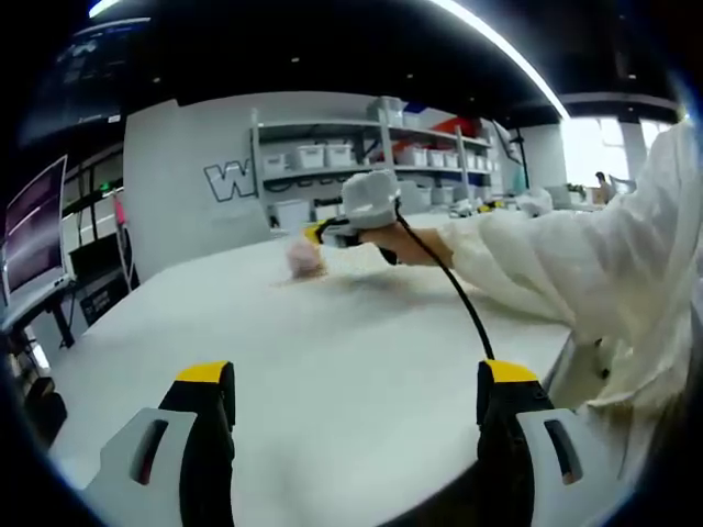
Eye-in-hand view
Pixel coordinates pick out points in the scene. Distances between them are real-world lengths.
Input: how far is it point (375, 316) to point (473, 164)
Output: About 389.4 cm.
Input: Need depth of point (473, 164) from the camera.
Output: About 322.6 cm.
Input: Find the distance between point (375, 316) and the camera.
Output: About 27.4 cm.
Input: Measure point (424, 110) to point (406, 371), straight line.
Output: About 465.3 cm.
